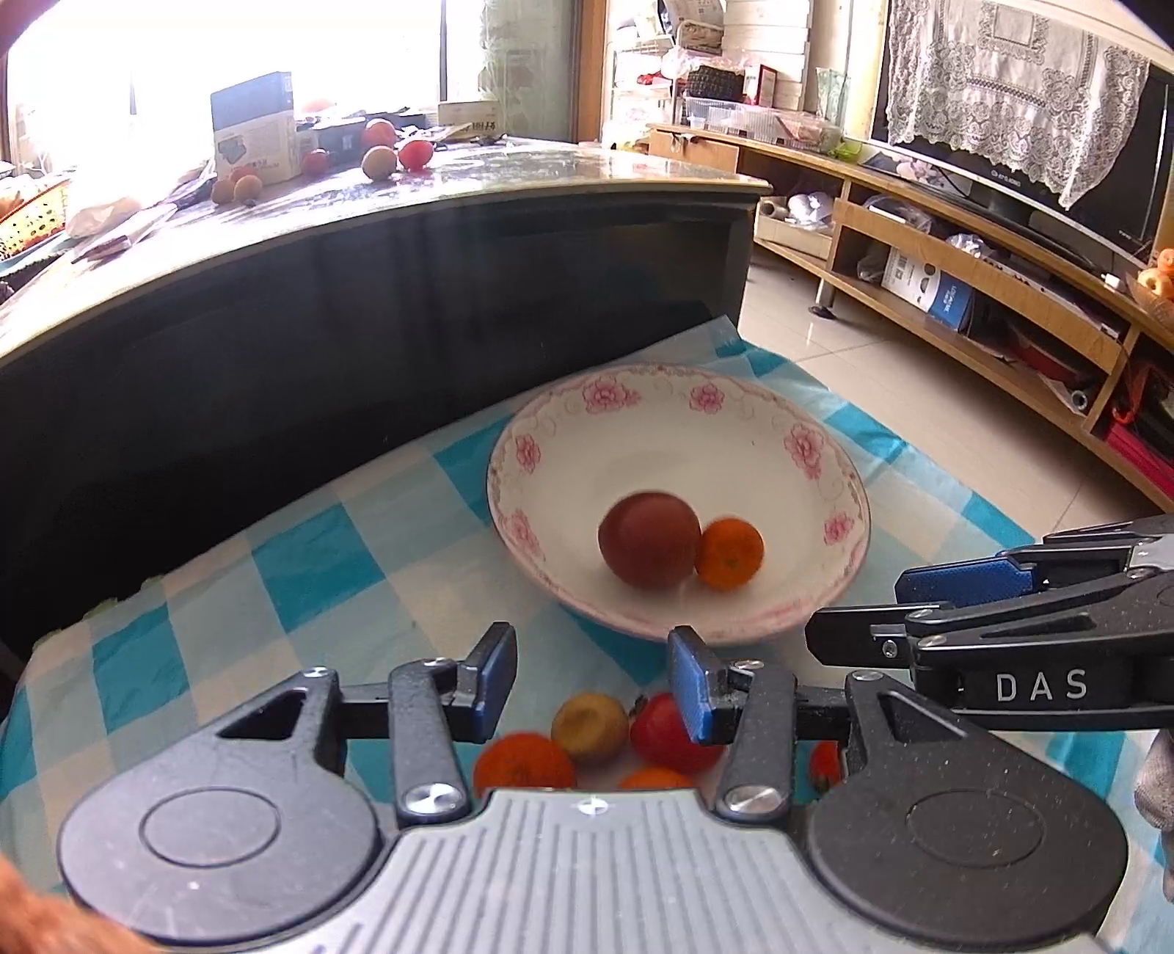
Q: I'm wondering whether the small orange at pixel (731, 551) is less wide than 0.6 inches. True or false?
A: False
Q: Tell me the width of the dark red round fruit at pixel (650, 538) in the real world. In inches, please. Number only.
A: 1.7
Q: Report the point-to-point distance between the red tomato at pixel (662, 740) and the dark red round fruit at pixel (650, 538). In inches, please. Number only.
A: 3.1
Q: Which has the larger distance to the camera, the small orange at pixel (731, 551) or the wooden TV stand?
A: wooden TV stand
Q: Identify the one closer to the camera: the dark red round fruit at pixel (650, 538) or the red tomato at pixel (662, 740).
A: red tomato
